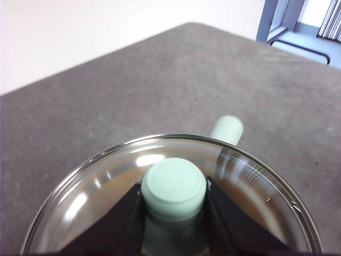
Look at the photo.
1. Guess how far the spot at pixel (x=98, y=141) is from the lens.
0.40 m
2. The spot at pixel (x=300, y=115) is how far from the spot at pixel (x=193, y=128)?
0.22 m
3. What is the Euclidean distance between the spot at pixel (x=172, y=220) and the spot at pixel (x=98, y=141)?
0.33 m
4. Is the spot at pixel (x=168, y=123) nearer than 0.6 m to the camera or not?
yes
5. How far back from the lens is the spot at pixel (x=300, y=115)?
0.48 m
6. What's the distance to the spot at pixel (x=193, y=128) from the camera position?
0.44 m
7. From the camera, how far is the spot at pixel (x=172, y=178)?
0.10 m
